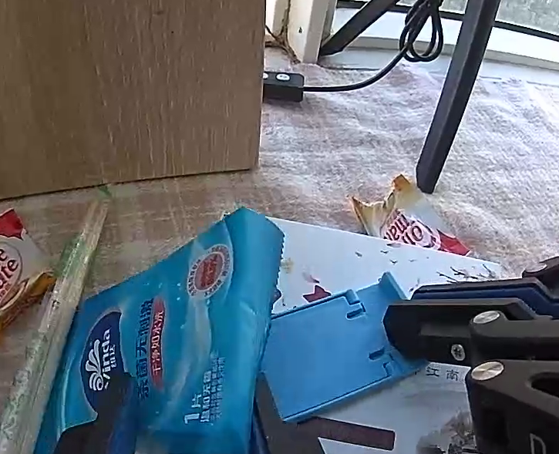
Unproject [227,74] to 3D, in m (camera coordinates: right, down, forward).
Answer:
(-0.022, -0.072, 0.215)

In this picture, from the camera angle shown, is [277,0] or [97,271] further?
[277,0]

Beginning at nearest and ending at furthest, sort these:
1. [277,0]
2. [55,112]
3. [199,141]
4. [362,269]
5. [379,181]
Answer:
[362,269] < [55,112] < [199,141] < [379,181] < [277,0]

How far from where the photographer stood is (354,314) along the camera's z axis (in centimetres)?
15.5

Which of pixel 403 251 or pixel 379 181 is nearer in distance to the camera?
pixel 403 251

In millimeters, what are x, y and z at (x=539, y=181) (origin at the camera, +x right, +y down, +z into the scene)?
(187, -35, 301)

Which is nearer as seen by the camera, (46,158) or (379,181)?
(46,158)

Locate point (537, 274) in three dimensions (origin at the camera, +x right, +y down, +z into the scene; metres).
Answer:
(0.081, 0.013, 0.130)

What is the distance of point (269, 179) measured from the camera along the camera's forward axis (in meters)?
0.251

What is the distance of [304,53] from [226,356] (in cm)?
27.5

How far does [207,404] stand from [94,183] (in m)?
0.161

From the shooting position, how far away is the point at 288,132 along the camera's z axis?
280mm

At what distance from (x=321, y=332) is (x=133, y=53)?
0.142 metres

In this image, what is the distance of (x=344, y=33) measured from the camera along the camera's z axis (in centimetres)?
32.6

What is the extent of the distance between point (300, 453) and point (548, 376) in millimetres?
50

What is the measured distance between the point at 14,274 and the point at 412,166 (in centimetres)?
22.6

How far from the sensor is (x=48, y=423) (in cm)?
14.0

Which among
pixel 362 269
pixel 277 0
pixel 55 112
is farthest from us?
pixel 277 0

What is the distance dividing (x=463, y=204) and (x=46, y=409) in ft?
0.784

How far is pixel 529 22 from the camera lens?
436mm

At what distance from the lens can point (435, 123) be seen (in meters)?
0.258

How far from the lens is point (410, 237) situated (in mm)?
238

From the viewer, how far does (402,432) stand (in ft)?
0.435
